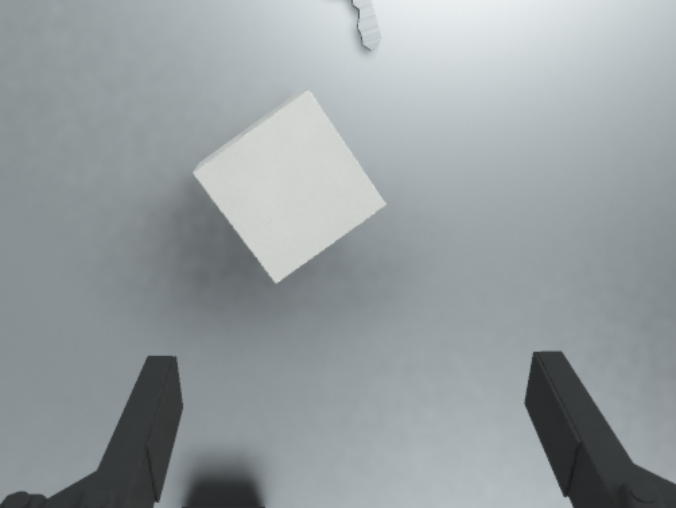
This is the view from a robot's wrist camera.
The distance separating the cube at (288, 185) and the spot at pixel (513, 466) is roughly 0.173 m.
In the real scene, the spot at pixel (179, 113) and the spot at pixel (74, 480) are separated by 0.155 m, point to point.
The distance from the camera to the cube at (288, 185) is 0.212 m.
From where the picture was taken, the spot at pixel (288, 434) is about 0.279 m away.
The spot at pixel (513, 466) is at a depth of 0.298 m.
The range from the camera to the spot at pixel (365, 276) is 0.269 m.
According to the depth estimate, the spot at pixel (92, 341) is 0.258 m from the camera.
